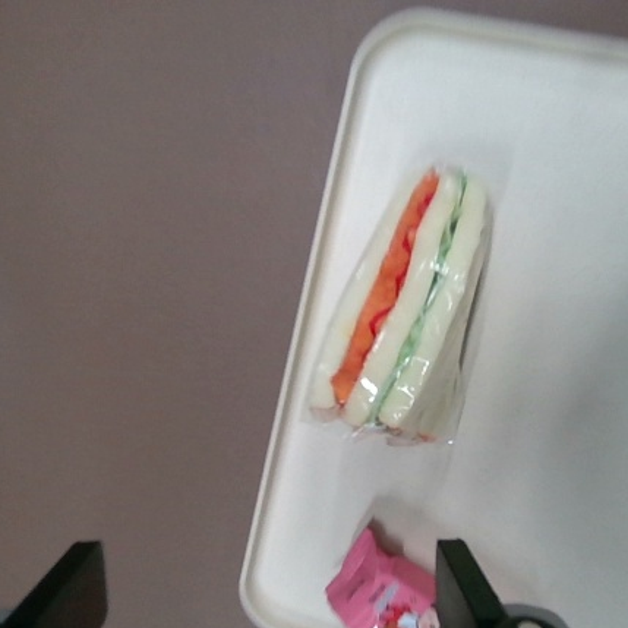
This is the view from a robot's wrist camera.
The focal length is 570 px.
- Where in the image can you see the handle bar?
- Not in view
- Sideways, where's the tray at [597, 220] compared to the fingertips? A rough figure will do. Say it as you would aloud.
- Right: fifteen centimetres
